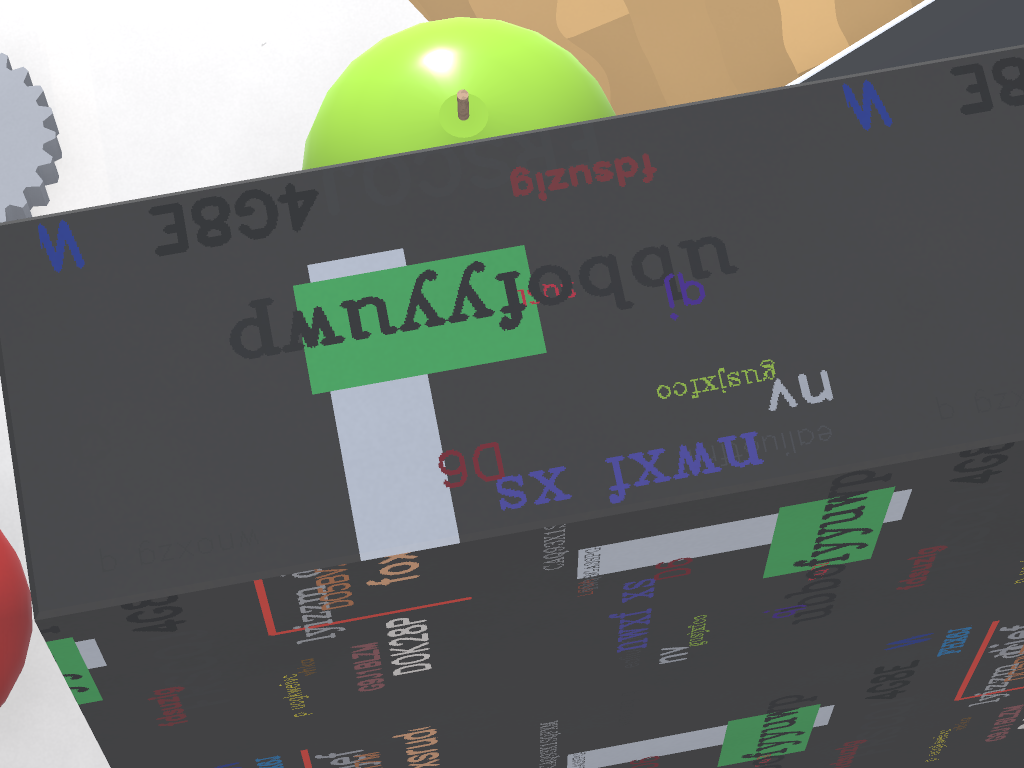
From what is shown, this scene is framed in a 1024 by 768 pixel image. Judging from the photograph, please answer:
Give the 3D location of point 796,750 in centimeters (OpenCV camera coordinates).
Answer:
(5.0, 6.5, 54.4)

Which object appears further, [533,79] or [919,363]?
[533,79]

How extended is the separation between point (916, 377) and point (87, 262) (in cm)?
11.2

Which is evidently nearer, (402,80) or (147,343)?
(147,343)

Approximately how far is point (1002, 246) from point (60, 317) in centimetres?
12.7

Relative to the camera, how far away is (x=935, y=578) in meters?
0.458

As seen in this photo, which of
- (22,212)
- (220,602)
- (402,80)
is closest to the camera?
(220,602)

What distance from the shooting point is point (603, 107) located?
69.1cm

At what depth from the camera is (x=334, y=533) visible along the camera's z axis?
1.308ft

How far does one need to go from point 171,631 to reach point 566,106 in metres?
0.291

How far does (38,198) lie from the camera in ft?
2.418

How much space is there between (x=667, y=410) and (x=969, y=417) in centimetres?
4.0

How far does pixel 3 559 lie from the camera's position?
0.666 metres

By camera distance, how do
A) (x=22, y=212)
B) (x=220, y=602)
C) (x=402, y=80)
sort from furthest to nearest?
(x=22, y=212)
(x=402, y=80)
(x=220, y=602)

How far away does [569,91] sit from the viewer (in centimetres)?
68.3

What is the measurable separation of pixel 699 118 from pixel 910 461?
0.056 meters

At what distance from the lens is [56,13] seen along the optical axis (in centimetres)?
76.0

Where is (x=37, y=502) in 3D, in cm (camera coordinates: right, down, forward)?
(-6.2, 1.5, 40.0)

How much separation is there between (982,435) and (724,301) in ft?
0.126

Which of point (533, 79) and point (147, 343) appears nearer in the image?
point (147, 343)

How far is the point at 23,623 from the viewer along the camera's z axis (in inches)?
26.31

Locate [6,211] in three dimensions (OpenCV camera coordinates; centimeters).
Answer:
(-12.0, -4.1, 73.0)

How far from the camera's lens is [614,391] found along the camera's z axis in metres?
0.406
